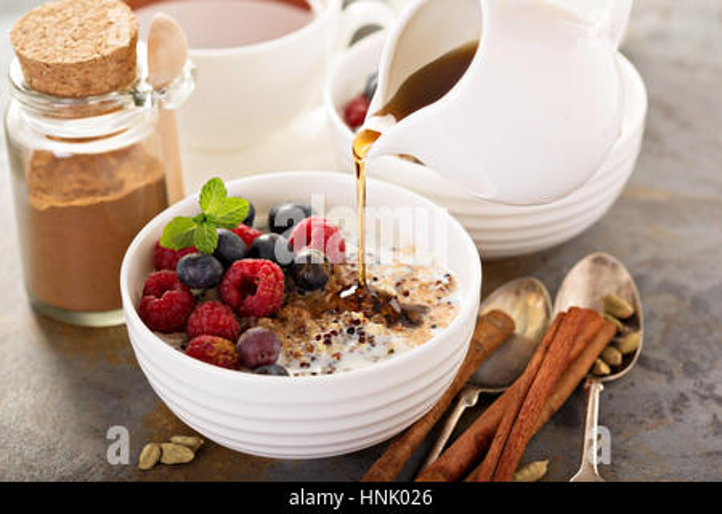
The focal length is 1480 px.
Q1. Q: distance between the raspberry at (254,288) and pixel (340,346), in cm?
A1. Roughly 4.2cm.

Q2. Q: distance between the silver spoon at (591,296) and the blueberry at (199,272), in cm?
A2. Roughly 17.0cm.

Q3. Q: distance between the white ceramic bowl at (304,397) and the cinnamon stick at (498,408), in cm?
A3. Roughly 8.7cm.

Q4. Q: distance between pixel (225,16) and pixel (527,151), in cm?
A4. Roughly 24.6cm.

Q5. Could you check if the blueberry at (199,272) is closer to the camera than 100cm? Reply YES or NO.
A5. YES.

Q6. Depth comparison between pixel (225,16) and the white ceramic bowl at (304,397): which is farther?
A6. The more distant is pixel (225,16).

